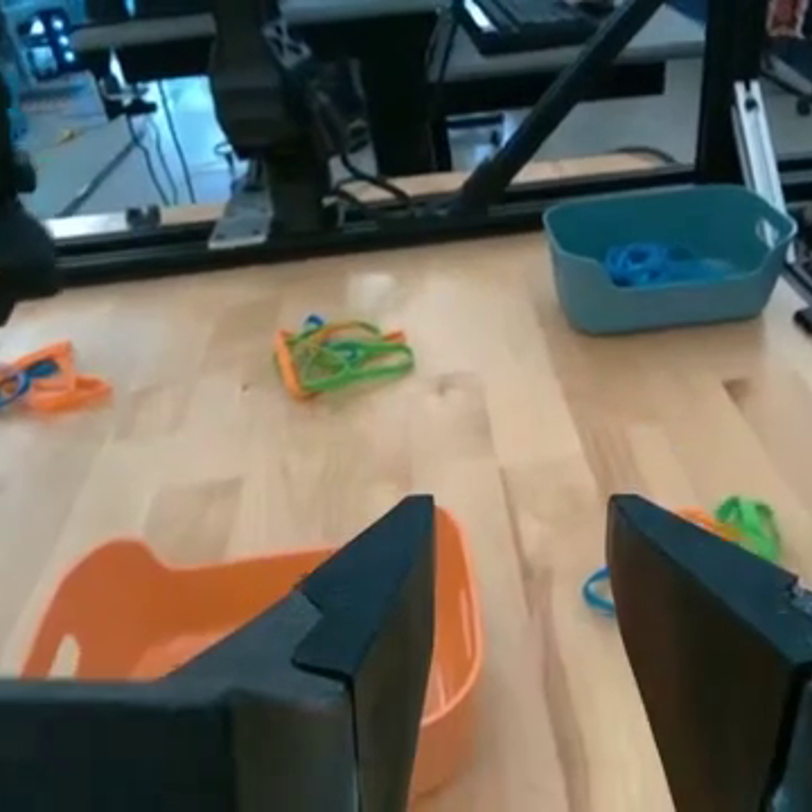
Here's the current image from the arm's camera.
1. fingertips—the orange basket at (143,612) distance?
~9.6 inches
